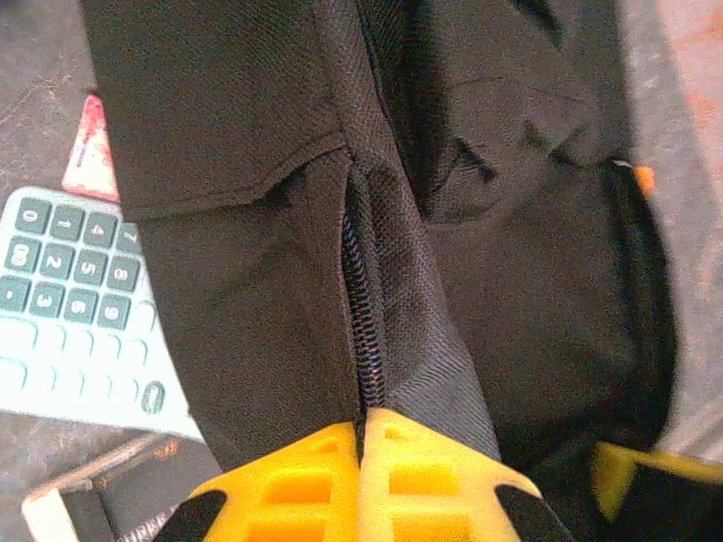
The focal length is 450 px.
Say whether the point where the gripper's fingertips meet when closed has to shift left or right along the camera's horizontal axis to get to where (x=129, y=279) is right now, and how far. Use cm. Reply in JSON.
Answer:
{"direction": "left", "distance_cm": 12.7}

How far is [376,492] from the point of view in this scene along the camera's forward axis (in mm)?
62

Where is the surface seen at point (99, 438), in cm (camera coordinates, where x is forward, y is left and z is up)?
(25.8, 15.0, -9.8)

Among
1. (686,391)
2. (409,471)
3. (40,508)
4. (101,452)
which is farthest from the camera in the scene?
(686,391)

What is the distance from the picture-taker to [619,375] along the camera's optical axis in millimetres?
294

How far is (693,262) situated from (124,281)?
1.656 feet

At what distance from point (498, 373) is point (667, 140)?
0.320 m

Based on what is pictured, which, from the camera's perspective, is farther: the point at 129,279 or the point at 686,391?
the point at 686,391

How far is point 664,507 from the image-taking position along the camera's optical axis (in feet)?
0.674

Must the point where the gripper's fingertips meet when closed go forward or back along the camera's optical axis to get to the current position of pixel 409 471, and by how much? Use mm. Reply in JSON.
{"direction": "back", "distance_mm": 23}

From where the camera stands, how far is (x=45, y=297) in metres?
0.233

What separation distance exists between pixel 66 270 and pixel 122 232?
3.5cm

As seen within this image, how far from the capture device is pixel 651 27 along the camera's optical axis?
0.428 meters

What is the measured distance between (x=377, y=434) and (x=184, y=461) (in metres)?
0.226

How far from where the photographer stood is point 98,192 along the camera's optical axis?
9.34 inches

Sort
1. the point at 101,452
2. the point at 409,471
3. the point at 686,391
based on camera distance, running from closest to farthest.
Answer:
the point at 409,471 → the point at 101,452 → the point at 686,391

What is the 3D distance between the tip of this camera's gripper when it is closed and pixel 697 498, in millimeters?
192

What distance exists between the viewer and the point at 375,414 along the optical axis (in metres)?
0.089

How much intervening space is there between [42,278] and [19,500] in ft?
0.411

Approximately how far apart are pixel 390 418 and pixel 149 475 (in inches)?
8.94

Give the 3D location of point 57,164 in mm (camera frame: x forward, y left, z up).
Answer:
(254, 173, 62)

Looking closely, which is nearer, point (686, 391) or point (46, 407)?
point (46, 407)

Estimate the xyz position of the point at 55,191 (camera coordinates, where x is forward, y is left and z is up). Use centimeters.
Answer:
(24.0, 16.4, 4.4)

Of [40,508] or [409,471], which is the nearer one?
[409,471]

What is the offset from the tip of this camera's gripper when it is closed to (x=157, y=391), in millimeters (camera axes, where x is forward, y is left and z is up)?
(156, 113, -33)

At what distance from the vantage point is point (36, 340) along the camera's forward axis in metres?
0.232

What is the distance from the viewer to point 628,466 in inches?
8.88
